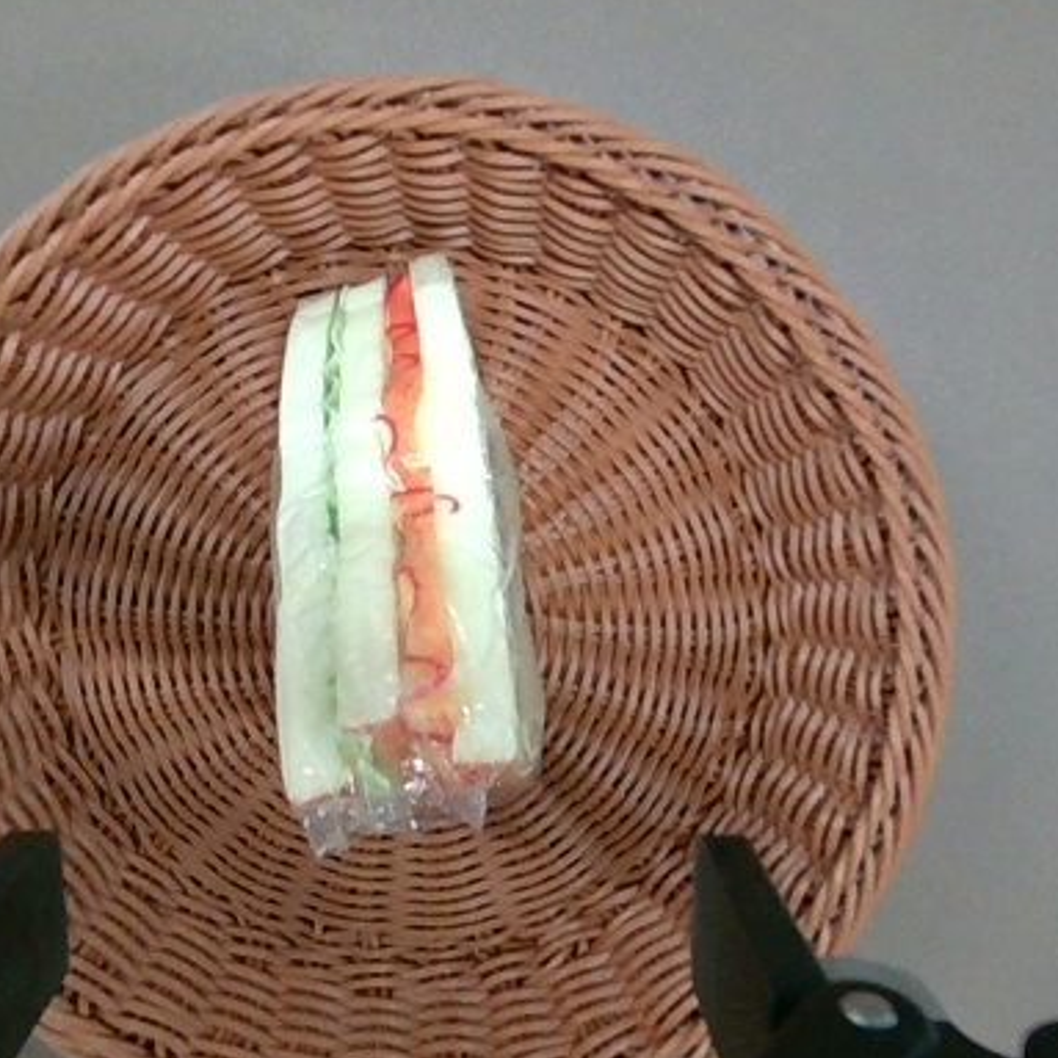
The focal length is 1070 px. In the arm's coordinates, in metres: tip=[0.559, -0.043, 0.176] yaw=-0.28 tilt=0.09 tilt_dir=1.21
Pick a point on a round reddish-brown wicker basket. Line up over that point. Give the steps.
Round reddish-brown wicker basket: at (462, 990)
Spot straight below the gripper: (401, 761)
Gap right in the picture ≈ 0.011 m
Gap up in the picture ≈ -0.105 m
Picture right, in the arm's axes = (cos(yaw), sin(yaw)) = (cos(-0.28), sin(-0.28)) = (0.961, -0.276)
Picture up, in the arm's axes = (-sin(yaw), cos(yaw)) = (0.276, 0.961)
Move = gap right · picture right + gap up · picture up = 0.011 · (0.961, -0.276) + (-0.105) · (0.276, 0.961) = (-0.018, -0.104) m
New position = tip + move = (0.559, -0.043) + (-0.018, -0.104) = (0.541, -0.147) m
Distance to move = √((-0.018)² + (-0.104)²) = 0.106 m
Already lined up (within 0.02 m)? 0.106 ≥ 0.02, so no
